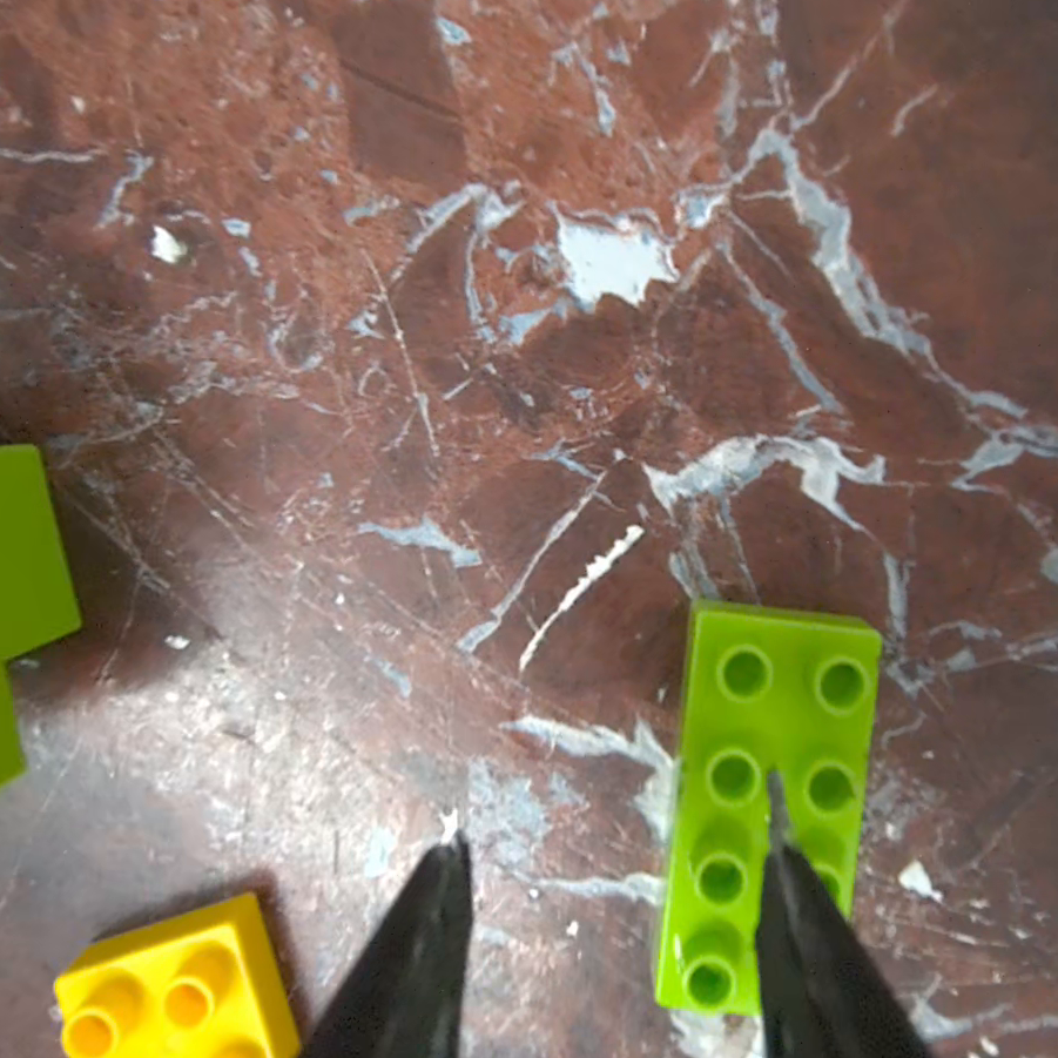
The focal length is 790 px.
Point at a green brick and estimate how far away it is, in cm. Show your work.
Location: (777, 709)
Endpoints: (676, 803), (861, 822)
Apparent span = √((861 - 676)² + (822 - 803)²) = 186 px
True span ≈ 3.2 cm
Distance = focal length × true span / apparent span = 790 × 3.2 / 186 = 13.6 cm
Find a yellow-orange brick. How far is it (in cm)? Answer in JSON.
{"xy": [175, 1003], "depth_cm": 13.3}
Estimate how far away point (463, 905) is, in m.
0.093
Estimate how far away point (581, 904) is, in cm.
14.4
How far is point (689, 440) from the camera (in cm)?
14.3
